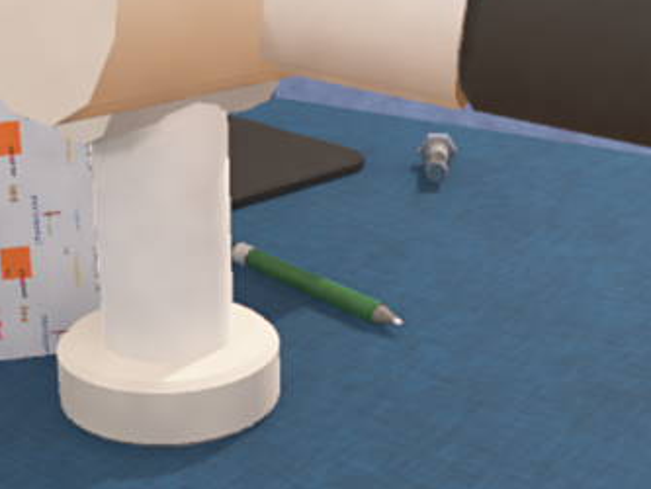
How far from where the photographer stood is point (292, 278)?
0.813 metres

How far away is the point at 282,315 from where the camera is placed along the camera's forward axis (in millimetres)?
782

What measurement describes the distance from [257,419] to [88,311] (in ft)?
0.430

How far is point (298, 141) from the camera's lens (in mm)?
1084

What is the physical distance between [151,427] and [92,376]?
0.037 m

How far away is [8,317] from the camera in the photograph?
0.714 meters

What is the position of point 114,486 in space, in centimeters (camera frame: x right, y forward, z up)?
(-9.5, 60.0, -11.0)

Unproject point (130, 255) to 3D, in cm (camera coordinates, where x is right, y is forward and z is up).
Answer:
(-9.2, 62.3, -0.5)

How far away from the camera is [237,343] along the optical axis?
662 mm

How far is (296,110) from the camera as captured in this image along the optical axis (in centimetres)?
121.4

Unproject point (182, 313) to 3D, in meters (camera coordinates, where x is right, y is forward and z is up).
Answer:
(-0.068, 0.633, -0.033)

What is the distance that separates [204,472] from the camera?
613mm

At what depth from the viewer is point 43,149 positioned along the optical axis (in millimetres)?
688

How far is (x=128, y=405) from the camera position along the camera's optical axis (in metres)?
0.624
